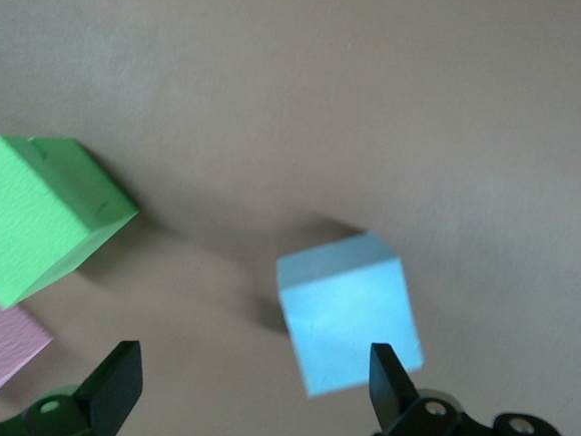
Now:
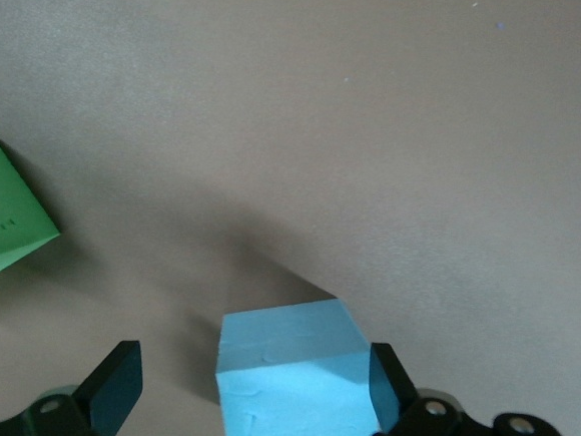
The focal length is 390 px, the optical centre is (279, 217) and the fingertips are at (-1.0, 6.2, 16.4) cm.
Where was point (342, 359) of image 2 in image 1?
[375, 269]
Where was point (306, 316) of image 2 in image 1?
[343, 249]
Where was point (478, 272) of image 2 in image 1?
[491, 202]
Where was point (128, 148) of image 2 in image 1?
[181, 134]
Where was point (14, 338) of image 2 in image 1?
[117, 299]
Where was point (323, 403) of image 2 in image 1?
[365, 305]
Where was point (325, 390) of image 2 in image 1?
[365, 295]
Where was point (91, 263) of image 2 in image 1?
[165, 231]
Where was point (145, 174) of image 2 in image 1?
[197, 154]
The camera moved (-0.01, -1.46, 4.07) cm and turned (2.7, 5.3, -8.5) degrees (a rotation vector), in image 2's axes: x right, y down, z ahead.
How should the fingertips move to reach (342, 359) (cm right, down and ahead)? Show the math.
Match in image 1: (375, 269)
Lens distortion: small
Corrected for the turn = (375, 269) rotated by (-2.7, -5.3, 8.5) degrees = (328, 298)
Parallax in y = 298 - 359 = -61 px
Pixels from centre = 298 - 217 = 81 px
Depth = (focal length * move down - pixels from centre * move ahead) / parallax = (390 * (-1.46) - 81 * 4.07) / (-61) = (-569.4 - 329.67) / (-61) = -899.07 / (-61) = 14.7 cm
Right of the camera = (x - centre x) * depth / focal length = (342 - 279) * 14.7 / 390 = 2.4 cm
Down from the camera = (y - centre y) * depth / focal length = (359 - 217) * 14.7 / 390 = 5.4 cm
From the fingertips = (right, down, depth) - fingertips = (2.4, 5.4, 14.7) - (-1.0, 6.2, 16.4) = (3.4, -0.8, -1.7) cm
Would closing now pinch that exact spot? maybe
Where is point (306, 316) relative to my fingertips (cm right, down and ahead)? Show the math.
Match in image 1: (343, 249)
Lens distortion: small
Corrected for the turn = (343, 249) rotated by (-2.7, -5.3, 8.5) degrees = (300, 274)
Parallax in y = 274 - 316 = -42 px
Pixels from centre = 274 - 217 = 57 px
Depth = (focal length * move down - pixels from centre * move ahead) / parallax = (390 * (-1.46) - 57 * 4.07) / (-42) = (-569.4 - 231.99) / (-42) = -801.39 / (-42) = 19.1 cm
Right of the camera = (x - centre x) * depth / focal length = (306 - 279) * 19.1 / 390 = 1.3 cm
Down from the camera = (y - centre y) * depth / focal length = (316 - 217) * 19.1 / 390 = 4.8 cm
From the fingertips = (right, down, depth) - fingertips = (1.3, 4.8, 19.1) - (-1.0, 6.2, 16.4) = (2.3, -1.4, 2.7) cm
Would closing now pinch that exact spot? no
